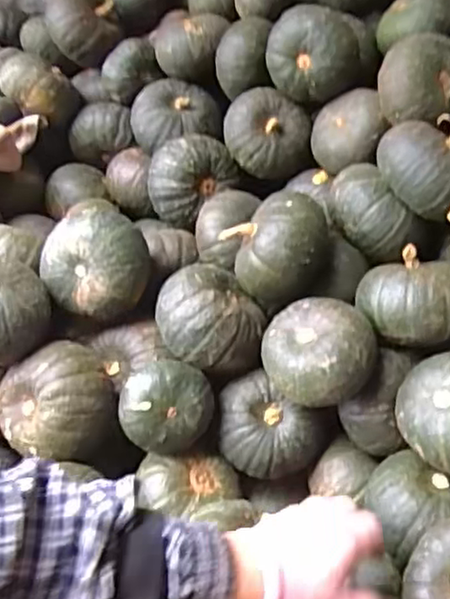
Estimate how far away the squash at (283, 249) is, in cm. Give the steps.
Endpoints: (283, 191), (283, 307)
True size ≈ 11.5 cm
Size in the image = 307 − 191 = 116 px
Focal length ≈ 640 px
Distance from the camera = focal length × true size / size in the image = 640 × 11.5 / 116 = 63.4 cm
